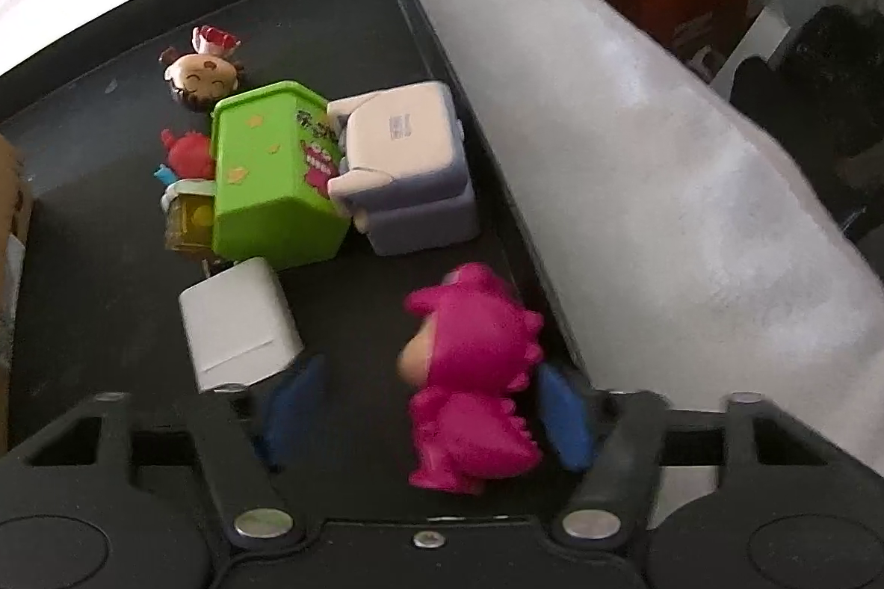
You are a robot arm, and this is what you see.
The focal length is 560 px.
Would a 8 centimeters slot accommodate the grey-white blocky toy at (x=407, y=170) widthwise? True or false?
true
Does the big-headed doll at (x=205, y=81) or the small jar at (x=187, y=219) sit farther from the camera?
the big-headed doll
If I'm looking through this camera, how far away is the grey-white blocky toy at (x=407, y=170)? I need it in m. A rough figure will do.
0.16 meters
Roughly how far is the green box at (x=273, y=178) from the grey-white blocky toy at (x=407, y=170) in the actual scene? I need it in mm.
41 millimeters
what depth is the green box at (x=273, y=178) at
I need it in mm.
163 millimeters
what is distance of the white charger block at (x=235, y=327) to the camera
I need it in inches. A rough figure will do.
6 inches
